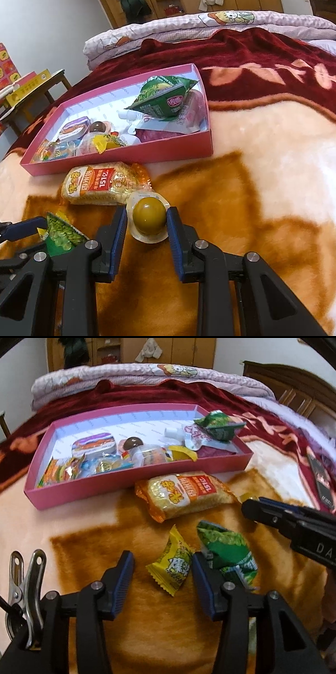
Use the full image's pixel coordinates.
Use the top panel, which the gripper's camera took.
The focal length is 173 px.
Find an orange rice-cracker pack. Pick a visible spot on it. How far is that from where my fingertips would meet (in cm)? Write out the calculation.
Where the fingertips would meet: at (149, 215), depth ≈ 12.9 cm
Orange rice-cracker pack: at (102, 186), depth ≈ 15.1 cm
Forward = object depth − fingertip depth = 15.1 − 12.9 = 2.2 cm
Right of the fingertips ≈ -4.2 cm
Down from the fingertips ≈ -1.9 cm
Total distance = √(forward² + right² + down²) = √(2.2² + (-4.2)² + (-1.9)²) = 5.1 cm
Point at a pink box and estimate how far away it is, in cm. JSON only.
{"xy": [166, 148], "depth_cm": 15.1}
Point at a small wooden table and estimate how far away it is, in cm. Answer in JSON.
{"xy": [34, 91], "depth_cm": 99.6}
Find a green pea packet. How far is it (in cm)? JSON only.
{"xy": [62, 232], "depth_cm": 11.8}
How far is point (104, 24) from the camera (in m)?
2.328
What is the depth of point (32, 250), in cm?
10.9
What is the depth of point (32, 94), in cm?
97.1
